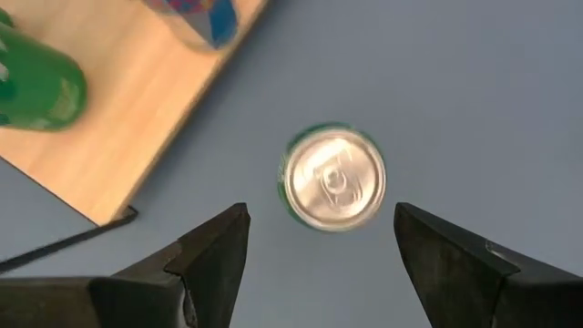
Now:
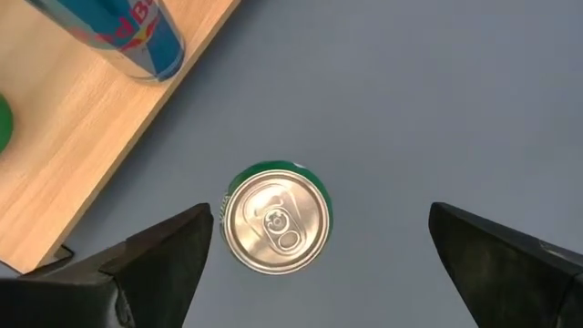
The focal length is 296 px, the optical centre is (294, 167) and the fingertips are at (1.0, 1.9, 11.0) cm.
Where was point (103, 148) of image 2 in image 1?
[164, 113]
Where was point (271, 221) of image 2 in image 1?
[329, 179]
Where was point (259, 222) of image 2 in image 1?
[317, 181]
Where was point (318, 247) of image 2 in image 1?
[375, 204]
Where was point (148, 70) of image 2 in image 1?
[204, 37]
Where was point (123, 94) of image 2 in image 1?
[181, 61]
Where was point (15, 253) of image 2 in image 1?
[93, 208]
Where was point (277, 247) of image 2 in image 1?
[334, 205]
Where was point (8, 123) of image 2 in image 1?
[83, 90]
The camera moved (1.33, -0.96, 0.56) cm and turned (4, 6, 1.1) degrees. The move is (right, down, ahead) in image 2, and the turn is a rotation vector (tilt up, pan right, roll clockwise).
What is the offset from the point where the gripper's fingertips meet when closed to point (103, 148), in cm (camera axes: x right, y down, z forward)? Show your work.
Match in image 1: (164, 113)
Lens distortion: small
Corrected for the turn = (164, 113) rotated by (-4, -6, -1.1) degrees = (126, 135)
Parallax in x = 126 - 103 = 23 px
Pixels from centre = 126 - 294 = -168 px
Depth = (focal length * move right - pixels from centre * move ahead) / parallax = (296 * 1.33 - (-168) * 0.56) / 23 = (393.68 - (-94.08)) / 23 = 487.76 / 23 = 21.2 cm
Right of the camera = (x - centre x) * depth / focal length = (103 - 294) * 21.2 / 296 = -13.7 cm
Down from the camera = (y - centre y) * depth / focal length = (148 - 167) * 21.2 / 296 = -1.4 cm
From the fingertips = (right, down, depth) - fingertips = (-13.7, -1.4, 21.2) - (1.0, 1.9, 11.0) = (-14.7, -3.3, 10.2) cm
Between the fingers? no
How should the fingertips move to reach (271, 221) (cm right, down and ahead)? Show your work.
Match in image 1: (329, 179)
Lens distortion: small
Corrected for the turn = (329, 179) rotated by (-4, -6, -1.1) degrees = (298, 199)
Parallax in x = 298 - 271 = 27 px
Pixels from centre = 298 - 294 = 4 px
Depth = (focal length * move right - pixels from centre * move ahead) / parallax = (296 * 1.33 - 4 * 0.56) / 27 = (393.68 - 2.24) / 27 = 391.44 / 27 = 14.5 cm
Right of the camera = (x - centre x) * depth / focal length = (271 - 294) * 14.5 / 296 = -1.1 cm
Down from the camera = (y - centre y) * depth / focal length = (221 - 167) * 14.5 / 296 = 2.6 cm
From the fingertips = (right, down, depth) - fingertips = (-1.1, 2.6, 14.5) - (1.0, 1.9, 11.0) = (-2.1, 0.7, 3.5) cm
Between the fingers? no
